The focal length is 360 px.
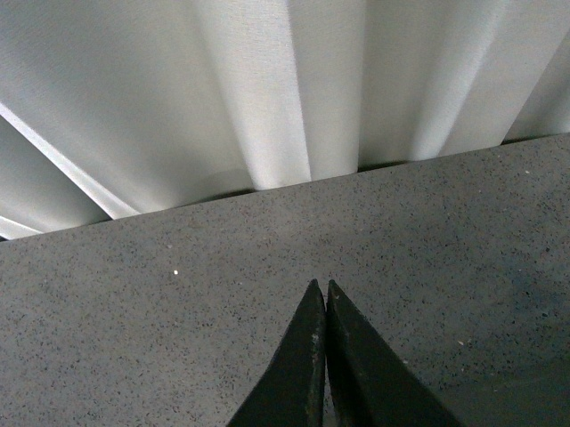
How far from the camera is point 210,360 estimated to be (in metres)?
0.30

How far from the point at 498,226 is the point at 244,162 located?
25.9 cm

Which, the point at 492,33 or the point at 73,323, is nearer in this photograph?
the point at 492,33

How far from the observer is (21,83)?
220 millimetres

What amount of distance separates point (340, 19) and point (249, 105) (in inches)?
3.76

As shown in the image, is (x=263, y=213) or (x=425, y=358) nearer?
(x=425, y=358)

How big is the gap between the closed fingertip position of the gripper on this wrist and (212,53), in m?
0.22

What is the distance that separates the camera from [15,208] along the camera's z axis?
1.122ft

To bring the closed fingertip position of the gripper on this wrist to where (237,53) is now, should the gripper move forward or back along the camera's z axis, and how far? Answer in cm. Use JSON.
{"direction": "forward", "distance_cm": 13.6}

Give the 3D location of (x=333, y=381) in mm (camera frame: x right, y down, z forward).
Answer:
(12, 40, 86)

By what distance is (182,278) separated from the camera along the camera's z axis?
34.6 centimetres

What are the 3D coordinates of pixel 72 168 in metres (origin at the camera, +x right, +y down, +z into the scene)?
(-0.178, -0.043, 0.297)

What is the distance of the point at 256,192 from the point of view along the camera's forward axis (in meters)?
0.39

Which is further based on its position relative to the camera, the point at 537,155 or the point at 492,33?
the point at 537,155

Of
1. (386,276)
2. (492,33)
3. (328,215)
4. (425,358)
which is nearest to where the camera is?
(492,33)

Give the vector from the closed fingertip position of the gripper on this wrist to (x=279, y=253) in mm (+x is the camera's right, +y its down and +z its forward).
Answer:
(-14, 13, 246)

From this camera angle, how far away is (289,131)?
0.30 meters

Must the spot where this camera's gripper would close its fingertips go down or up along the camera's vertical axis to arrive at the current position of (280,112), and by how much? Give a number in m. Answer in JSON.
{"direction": "up", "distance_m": 0.105}

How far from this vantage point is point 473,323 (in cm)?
29.5

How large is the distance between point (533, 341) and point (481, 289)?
0.172 ft

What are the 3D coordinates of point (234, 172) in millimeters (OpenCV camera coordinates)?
(-57, -55, 414)

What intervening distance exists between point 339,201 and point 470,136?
0.479ft

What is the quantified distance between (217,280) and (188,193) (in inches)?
4.52

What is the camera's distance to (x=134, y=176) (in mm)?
333

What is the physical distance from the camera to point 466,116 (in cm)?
32.2

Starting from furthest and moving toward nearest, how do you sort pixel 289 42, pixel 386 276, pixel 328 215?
pixel 328 215
pixel 386 276
pixel 289 42

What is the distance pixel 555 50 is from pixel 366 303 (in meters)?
0.25
